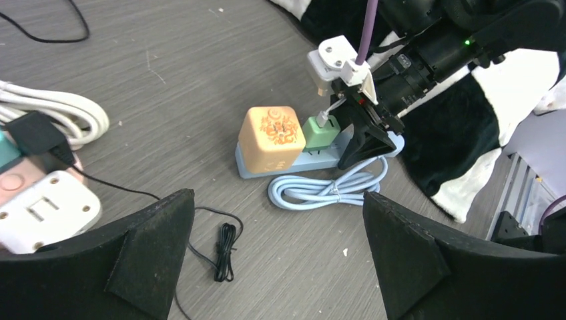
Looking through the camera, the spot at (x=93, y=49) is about 35 centimetres away.
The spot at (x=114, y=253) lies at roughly 8 centimetres from the camera.
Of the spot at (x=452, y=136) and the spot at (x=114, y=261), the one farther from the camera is the spot at (x=452, y=136).
